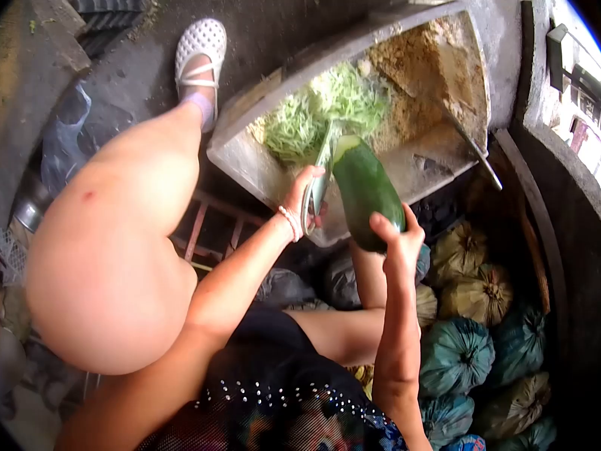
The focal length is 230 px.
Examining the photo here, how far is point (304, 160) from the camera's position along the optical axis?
45.8 centimetres

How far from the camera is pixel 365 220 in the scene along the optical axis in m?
0.348

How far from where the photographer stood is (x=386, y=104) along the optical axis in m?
0.461

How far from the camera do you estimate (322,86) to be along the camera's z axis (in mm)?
376

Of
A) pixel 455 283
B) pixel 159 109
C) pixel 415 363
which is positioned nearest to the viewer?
pixel 415 363

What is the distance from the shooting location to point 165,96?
35.7cm

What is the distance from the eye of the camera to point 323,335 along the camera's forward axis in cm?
41.1

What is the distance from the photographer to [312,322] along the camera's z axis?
42.8 cm

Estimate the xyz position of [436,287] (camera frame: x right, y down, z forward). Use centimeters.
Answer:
(58.8, 26.9, 84.6)

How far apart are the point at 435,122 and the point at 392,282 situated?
458 millimetres

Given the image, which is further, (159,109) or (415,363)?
(159,109)

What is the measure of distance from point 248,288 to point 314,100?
14.23 inches

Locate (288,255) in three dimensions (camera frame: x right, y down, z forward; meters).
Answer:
(-0.049, 0.127, 0.972)

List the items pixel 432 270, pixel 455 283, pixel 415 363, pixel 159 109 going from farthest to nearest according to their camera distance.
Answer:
1. pixel 432 270
2. pixel 455 283
3. pixel 159 109
4. pixel 415 363

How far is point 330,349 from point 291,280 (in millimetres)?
542

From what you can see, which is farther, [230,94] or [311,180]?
[230,94]

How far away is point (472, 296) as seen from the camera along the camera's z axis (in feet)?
2.226

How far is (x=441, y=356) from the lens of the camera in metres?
0.560

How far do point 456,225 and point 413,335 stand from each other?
0.806m

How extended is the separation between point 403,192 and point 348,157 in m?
0.187

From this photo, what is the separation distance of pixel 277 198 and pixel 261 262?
158 millimetres

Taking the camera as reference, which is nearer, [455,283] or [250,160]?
[250,160]

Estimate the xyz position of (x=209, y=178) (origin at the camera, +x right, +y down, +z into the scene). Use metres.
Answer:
(-0.232, -0.120, 0.548)
